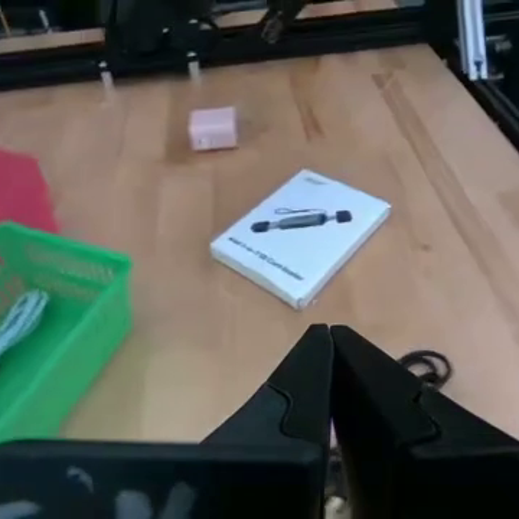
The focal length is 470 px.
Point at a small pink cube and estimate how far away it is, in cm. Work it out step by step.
Position in the image: (214, 123)
Edges: (189, 131), (235, 127)
Size in the image = √((235 − 189)² + (131 − 127)²) = 46 px
Actual size ≈ 4.4 cm
Depth = focal length × actual size / size in the image = 470 × 4.4 / 46 = 45.0 cm
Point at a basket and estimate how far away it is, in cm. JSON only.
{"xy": [18, 260], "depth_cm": 32.0}
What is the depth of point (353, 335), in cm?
9.8
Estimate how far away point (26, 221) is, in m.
0.361
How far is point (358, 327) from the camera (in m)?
0.306
